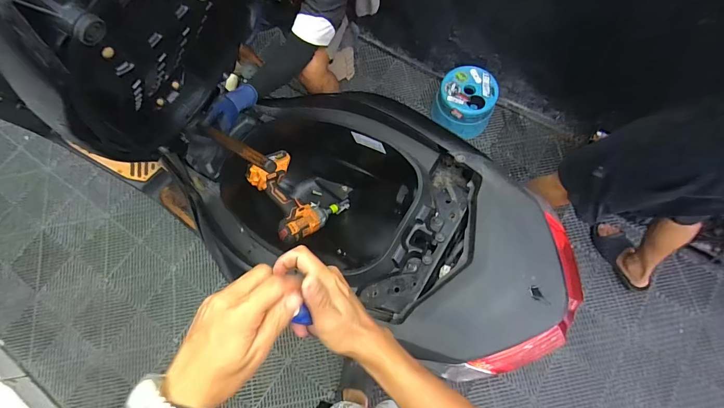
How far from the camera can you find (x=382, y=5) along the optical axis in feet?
4.992

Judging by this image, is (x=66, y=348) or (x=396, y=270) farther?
(x=66, y=348)

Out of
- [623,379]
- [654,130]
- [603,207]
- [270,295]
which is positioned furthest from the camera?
[623,379]

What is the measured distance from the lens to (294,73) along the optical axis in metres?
1.025

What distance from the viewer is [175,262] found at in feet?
4.632

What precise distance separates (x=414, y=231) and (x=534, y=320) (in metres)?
0.232

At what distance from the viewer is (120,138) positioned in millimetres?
524

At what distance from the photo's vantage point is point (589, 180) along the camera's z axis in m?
0.860

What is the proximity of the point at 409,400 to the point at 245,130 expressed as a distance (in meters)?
0.743

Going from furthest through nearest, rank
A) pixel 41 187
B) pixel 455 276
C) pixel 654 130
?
pixel 41 187 > pixel 654 130 > pixel 455 276

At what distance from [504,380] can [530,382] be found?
9.4cm

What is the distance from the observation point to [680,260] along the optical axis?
4.421 ft

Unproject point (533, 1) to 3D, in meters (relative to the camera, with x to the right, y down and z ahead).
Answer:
(0.647, -0.763, 1.321)

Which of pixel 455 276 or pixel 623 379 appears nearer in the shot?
pixel 455 276

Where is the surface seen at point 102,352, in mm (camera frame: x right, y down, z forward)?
(-982, 559, 1326)

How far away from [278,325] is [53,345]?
156.7 centimetres

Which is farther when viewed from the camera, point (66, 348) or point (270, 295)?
point (66, 348)

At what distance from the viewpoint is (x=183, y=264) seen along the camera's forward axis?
1.416 metres

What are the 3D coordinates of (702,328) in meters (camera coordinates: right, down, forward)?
(1.234, 0.452, 1.272)

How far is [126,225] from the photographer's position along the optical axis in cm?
147.4

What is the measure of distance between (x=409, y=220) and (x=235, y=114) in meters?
0.526

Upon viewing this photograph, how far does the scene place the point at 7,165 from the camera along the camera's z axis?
158.8 cm

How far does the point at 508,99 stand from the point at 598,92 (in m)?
0.395
